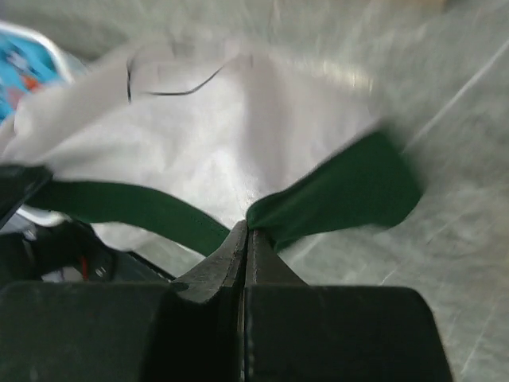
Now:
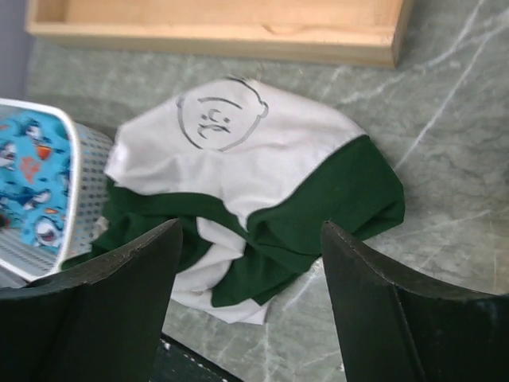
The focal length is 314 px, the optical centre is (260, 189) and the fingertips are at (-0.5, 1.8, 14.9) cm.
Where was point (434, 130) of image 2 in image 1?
[480, 84]
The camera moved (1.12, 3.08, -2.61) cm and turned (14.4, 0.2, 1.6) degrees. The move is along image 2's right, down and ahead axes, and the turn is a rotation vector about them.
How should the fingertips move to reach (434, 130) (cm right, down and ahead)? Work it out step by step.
In image 1: (480, 84)
Lens distortion: small
Corrected for the turn = (480, 84) rotated by (-14.4, -0.2, -1.6) degrees = (465, 161)
Shift in x = 465 - 434 = 31 px
Pixels from centre = 465 - 260 = 205 px
Depth = (focal length * move right - pixels from centre * move ahead) / shift = (314 * 1.12 - 205 * (-2.61)) / 31 = (351.68 - (-535.05)) / 31 = 886.73 / 31 = 28.6 cm
Right of the camera: about 16.1 cm
Down from the camera: about -5.5 cm
From the fingertips = (right, down, depth) - fingertips = (16.1, -5.5, 28.6) - (-0.5, 1.8, 14.9) = (16.6, -7.3, 13.7) cm
Is that point where the fingertips would close? no
